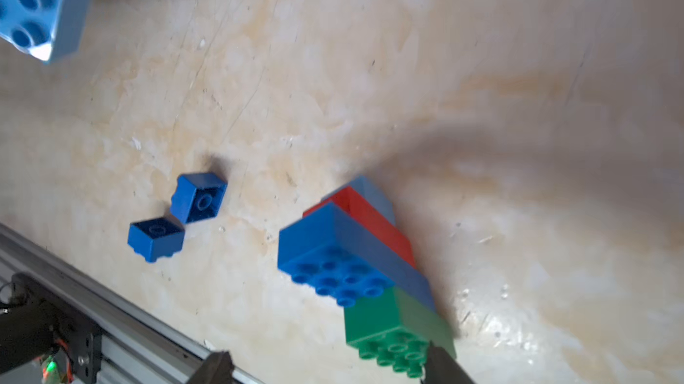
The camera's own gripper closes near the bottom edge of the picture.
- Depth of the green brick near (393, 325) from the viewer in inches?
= 5.8
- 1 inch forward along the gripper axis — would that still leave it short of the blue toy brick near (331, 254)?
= yes
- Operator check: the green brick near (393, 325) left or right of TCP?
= right
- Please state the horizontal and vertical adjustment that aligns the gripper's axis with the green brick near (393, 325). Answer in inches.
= 1.2 right, 1.1 down
